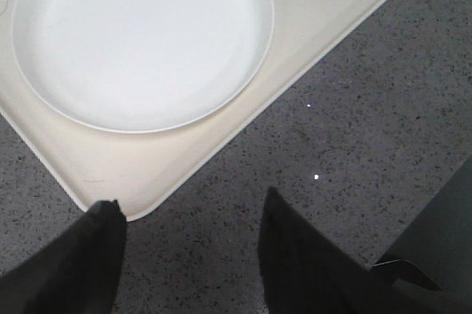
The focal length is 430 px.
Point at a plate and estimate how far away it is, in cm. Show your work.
Position in the image: (140, 35)
Edge pixels: (12, 36), (271, 36)
Size in pixels = 271 - 12 = 259 px
True size ≈ 18.1 cm
Depth = focal length * true size / size in pixels = 430 * 18.1 / 259 = 30.1 cm
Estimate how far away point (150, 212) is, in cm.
26.4
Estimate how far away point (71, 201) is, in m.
0.279
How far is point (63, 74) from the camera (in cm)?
31.2
